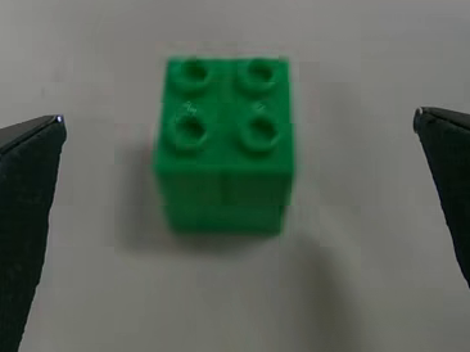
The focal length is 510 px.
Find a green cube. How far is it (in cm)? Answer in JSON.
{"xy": [222, 143], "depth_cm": 11.8}
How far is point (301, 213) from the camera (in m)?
0.141
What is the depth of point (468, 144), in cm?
8.3
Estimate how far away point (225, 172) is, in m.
0.115
